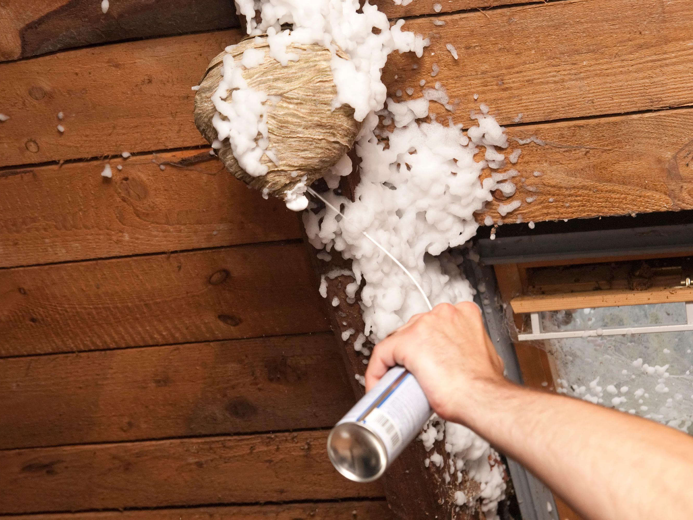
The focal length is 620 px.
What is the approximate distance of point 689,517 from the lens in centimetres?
47

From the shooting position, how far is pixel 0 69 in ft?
3.34

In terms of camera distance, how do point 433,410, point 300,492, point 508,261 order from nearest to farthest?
1. point 433,410
2. point 508,261
3. point 300,492

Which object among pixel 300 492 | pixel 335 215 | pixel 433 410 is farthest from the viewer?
pixel 300 492

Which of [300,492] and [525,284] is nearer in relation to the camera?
[525,284]

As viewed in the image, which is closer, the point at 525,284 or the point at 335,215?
the point at 335,215

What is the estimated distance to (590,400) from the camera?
1228mm

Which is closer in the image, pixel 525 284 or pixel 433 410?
pixel 433 410

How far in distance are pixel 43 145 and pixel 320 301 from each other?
0.55 metres

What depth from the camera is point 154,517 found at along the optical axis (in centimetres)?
144

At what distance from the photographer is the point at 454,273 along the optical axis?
109cm

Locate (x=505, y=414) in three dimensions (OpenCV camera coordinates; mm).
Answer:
(158, 153, 617)

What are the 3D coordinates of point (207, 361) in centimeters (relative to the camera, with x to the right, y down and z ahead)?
(-28, 20, 125)

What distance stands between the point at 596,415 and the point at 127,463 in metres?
1.13

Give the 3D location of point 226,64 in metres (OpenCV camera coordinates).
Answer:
(-0.14, -0.23, 0.73)

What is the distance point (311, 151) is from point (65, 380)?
858mm

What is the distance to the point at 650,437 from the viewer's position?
0.53 m

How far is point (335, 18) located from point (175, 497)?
1.11 metres

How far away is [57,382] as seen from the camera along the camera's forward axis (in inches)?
51.4

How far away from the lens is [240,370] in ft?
4.11

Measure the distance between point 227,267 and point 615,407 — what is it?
2.62 feet

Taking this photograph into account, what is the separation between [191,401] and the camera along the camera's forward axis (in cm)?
130

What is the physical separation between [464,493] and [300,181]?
698 millimetres
